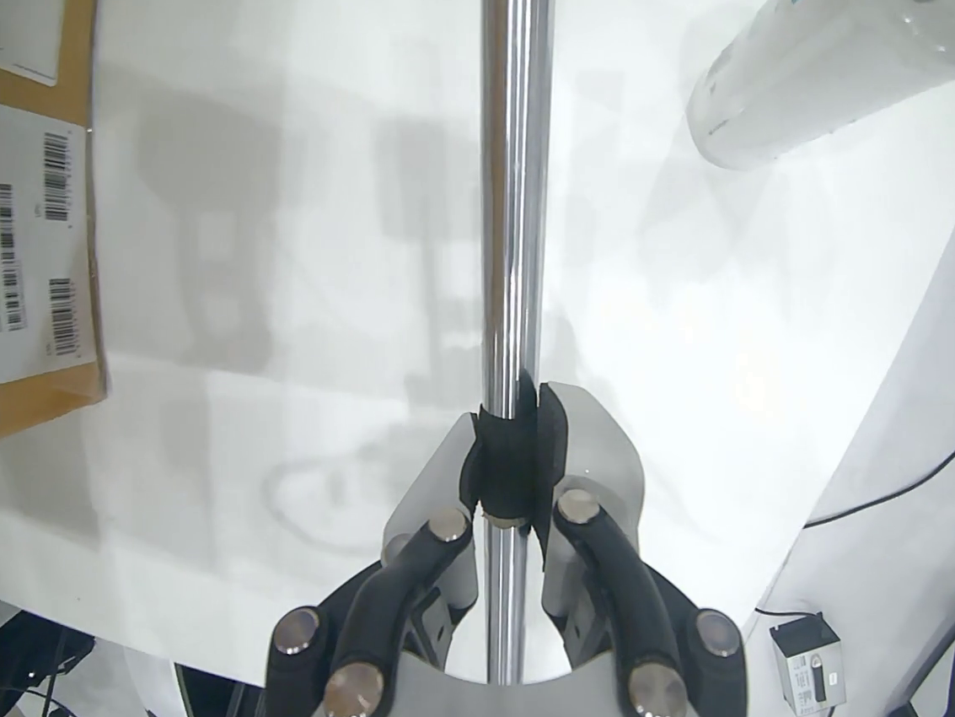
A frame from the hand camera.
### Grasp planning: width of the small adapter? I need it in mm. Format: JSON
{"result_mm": 139}

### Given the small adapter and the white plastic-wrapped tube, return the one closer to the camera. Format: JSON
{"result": "white plastic-wrapped tube"}

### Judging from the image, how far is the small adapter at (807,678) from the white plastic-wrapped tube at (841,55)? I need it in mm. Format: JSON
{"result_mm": 1163}

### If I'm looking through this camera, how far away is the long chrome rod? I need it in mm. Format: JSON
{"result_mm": 95}

